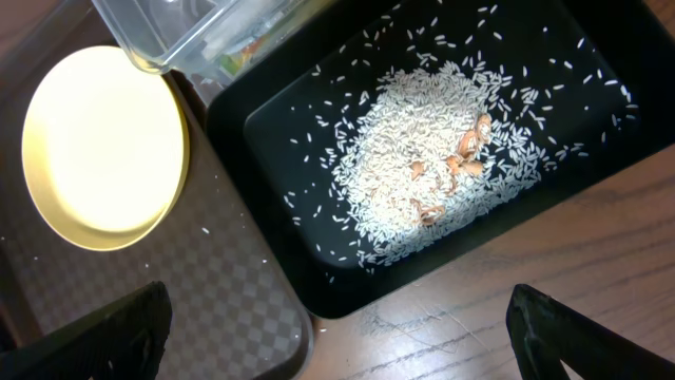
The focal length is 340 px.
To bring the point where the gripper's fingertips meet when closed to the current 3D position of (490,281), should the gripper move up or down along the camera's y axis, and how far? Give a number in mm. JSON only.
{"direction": "down", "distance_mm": 33}

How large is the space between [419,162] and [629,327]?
0.178 meters

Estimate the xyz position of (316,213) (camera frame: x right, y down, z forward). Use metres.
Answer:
(-0.014, 0.020, 0.278)

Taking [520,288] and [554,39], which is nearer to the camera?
[520,288]

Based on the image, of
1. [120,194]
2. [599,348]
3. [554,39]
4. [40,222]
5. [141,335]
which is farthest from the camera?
[40,222]

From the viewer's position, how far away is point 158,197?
1.027ft

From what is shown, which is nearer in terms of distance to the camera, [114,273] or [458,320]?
[458,320]

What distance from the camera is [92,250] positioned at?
338mm

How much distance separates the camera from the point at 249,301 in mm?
295

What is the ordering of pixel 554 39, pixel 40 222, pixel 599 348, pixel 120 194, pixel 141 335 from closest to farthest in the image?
pixel 599 348
pixel 141 335
pixel 554 39
pixel 120 194
pixel 40 222

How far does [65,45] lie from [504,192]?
425mm

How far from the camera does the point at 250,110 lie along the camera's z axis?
285 millimetres

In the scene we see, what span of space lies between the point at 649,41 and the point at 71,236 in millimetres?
469

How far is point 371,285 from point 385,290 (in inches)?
0.96

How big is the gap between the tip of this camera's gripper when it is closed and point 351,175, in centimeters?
18.0

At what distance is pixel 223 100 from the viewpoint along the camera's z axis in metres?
0.257

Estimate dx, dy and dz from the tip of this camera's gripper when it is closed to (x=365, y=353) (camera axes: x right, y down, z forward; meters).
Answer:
(0.025, 0.097, 0.179)

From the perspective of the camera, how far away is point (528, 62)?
0.234m

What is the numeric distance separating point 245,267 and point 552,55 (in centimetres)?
28.2

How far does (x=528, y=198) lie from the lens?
0.233m

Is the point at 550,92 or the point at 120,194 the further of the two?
the point at 120,194

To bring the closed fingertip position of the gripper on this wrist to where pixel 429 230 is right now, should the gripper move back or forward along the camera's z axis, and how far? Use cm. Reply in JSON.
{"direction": "forward", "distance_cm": 15.9}

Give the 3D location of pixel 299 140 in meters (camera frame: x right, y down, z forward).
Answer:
(-0.029, -0.039, 0.279)

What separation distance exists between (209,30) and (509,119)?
203 millimetres

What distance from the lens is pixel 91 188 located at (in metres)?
0.333

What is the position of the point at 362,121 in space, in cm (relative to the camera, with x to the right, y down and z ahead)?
(2.2, -5.1, 26.5)

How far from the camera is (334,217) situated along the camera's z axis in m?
0.274
